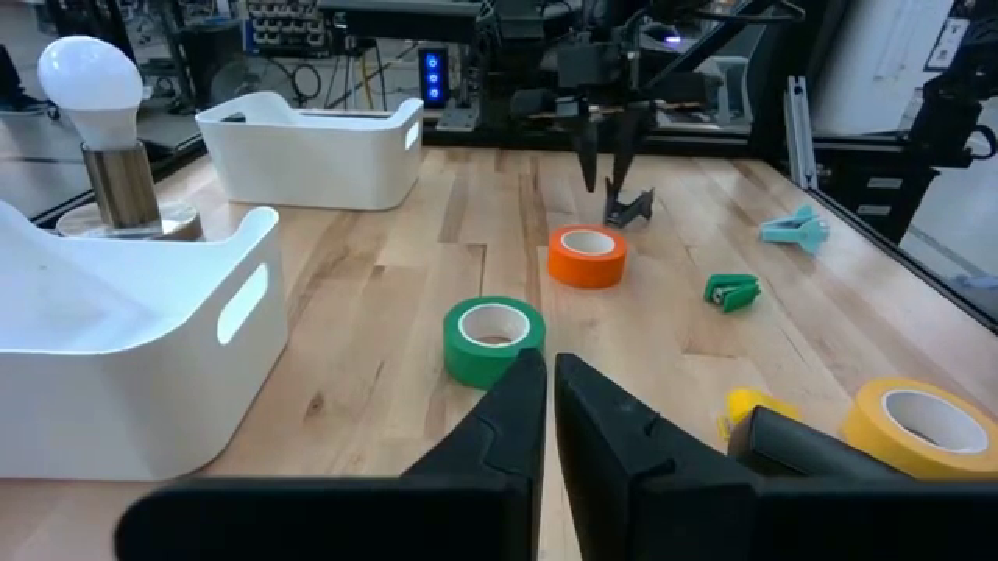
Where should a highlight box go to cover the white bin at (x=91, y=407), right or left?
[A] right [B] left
B
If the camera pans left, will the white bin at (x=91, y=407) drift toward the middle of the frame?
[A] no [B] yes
B
